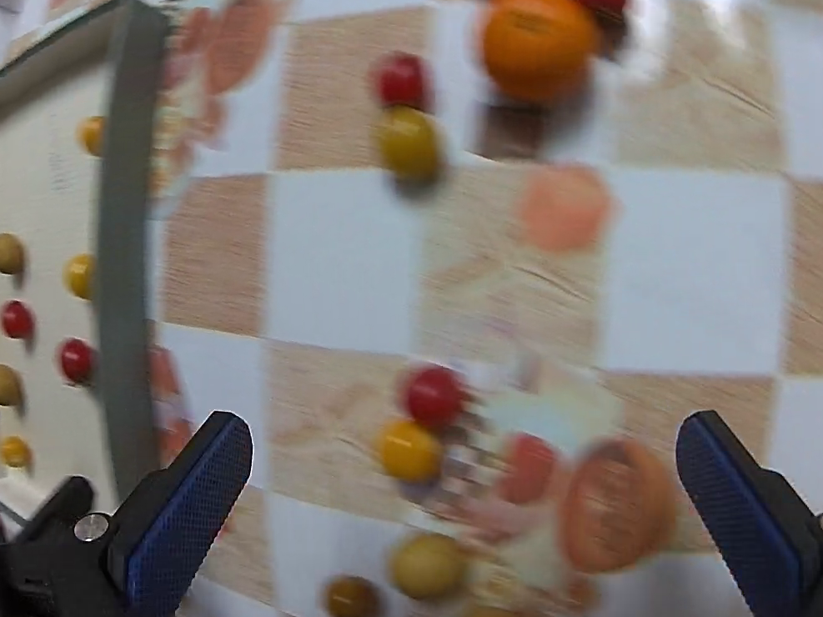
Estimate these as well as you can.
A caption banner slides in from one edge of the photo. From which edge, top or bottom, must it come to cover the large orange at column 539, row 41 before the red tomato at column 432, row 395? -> top
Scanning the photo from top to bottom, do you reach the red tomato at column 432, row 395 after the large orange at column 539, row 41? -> yes
